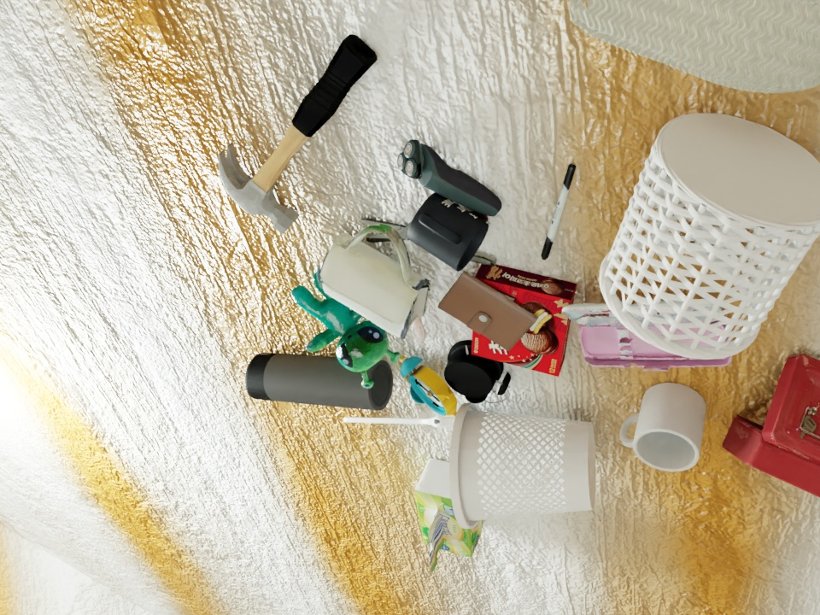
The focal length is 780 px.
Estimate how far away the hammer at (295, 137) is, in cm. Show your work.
Edge pixels: (348, 35), (257, 215)
True size across the view ≈ 25.8 cm
Size in the image = √((348 − 257)² + (215 − 35)²) = 202 px
Distance = focal length × true size ÷ size in the image = 780 × 25.8 ÷ 202 = 99.6 cm
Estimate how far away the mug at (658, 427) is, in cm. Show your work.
Edge pixels: (663, 382), (663, 471)
True size across the view ≈ 12.7 cm
Size in the image = 471 − 382 = 89 px
Distance = focal length × true size ÷ size in the image = 780 × 12.7 ÷ 89 = 111.3 cm
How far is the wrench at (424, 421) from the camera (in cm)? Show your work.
Edge pixels: (343, 422), (453, 422)
True size across the view ≈ 18.6 cm
Size in the image = 453 − 343 = 110 px
Distance = focal length × true size ÷ size in the image = 780 × 18.6 ÷ 110 = 131.9 cm
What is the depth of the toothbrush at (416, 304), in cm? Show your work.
Edge pixels: (400, 245), (405, 337)
True size across the view ≈ 13.7 cm
Size in the image = √((405 − 400)² + (337 − 245)²) = 92 px
Distance = focal length × true size ÷ size in the image = 780 × 13.7 ÷ 92 = 116.2 cm
